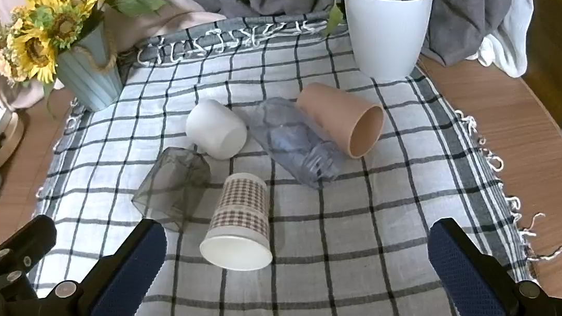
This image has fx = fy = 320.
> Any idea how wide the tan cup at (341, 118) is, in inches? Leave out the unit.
2.5
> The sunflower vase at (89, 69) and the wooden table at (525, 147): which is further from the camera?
sunflower vase
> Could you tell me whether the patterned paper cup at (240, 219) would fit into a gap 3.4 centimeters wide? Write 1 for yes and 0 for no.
0
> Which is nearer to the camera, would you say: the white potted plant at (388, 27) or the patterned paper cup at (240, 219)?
patterned paper cup
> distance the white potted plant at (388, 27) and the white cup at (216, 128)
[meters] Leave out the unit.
0.276
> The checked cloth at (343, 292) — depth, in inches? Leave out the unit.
11.5
